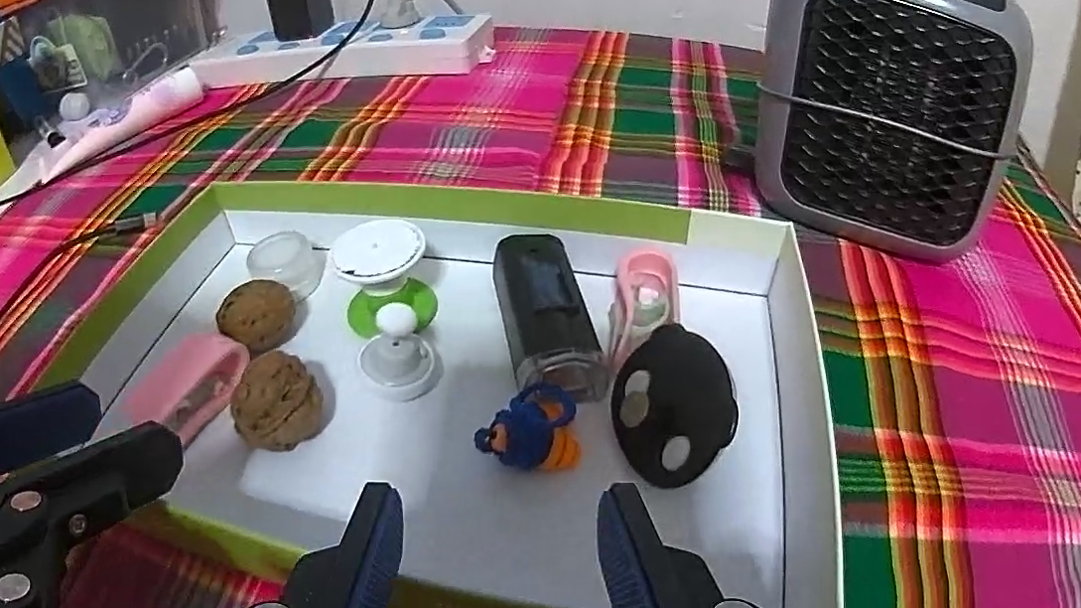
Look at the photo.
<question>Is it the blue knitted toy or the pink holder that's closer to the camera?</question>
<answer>the blue knitted toy</answer>
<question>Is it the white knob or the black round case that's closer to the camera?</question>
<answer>the black round case</answer>
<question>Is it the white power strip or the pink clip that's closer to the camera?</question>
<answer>the pink clip</answer>
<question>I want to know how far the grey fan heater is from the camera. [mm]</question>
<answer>185 mm</answer>
